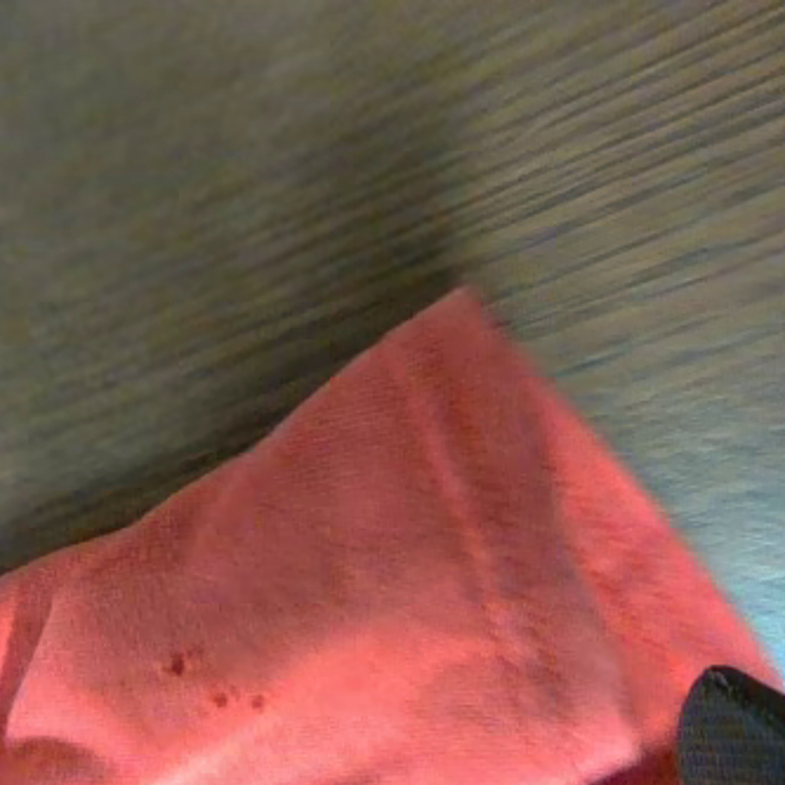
**Question:** Left/right offset of the red fabric at (373, 651) with respect to the end effector? (in centimetres) Return JSON. Count left as positive.
**Answer:** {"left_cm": -0.7}

**Question:** From the tips of the fingers, how far forward along the approach axis is the red fabric at (373, 651)? (in centimetres) Return JSON.
**Answer:** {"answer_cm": 1.6}

